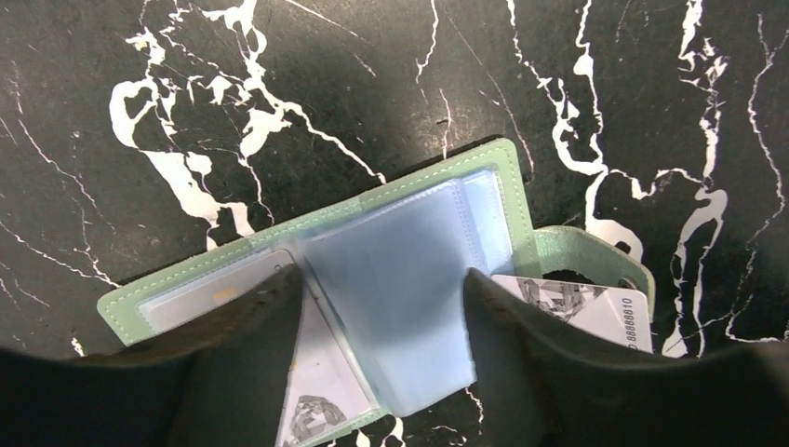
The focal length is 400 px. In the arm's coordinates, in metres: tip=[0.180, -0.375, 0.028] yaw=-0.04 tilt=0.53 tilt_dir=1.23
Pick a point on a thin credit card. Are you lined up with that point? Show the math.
Thin credit card: at (607, 311)
Where the gripper would land: (379, 272)
Offset right in the picture ≈ 0.071 m
Offset up in the picture ≈ -0.004 m
Picture right, in the arm's axes = (cos(yaw), sin(yaw)) = (cos(-0.04), sin(-0.04)) = (0.999, -0.040)
Picture up, in the arm's axes = (-sin(yaw), cos(yaw)) = (0.040, 0.999)
Move = offset right × picture right + offset up × picture up = 0.071 × (0.999, -0.040) + (-0.004) × (0.040, 0.999) = (0.071, -0.007) m
New position = tip + move = (0.180, -0.375) + (0.071, -0.007) = (0.251, -0.382) m
Distance to move = √(0.071² + (-0.007)²) = 0.071 m
Lined up (within 0.02 m)? 0.071 ≥ 0.02, so no
